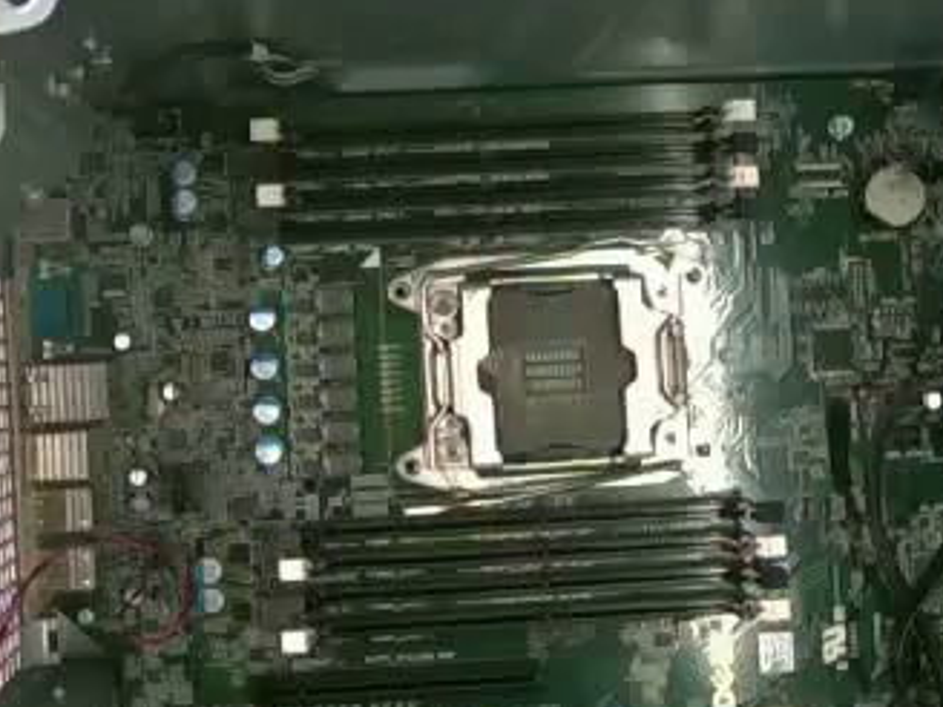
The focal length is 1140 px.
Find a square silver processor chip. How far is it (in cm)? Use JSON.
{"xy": [556, 352], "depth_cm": 35.9}
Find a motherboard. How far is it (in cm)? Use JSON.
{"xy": [447, 406], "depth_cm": 35.6}
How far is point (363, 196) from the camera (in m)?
0.36
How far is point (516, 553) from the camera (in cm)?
35.9
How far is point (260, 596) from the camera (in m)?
0.36
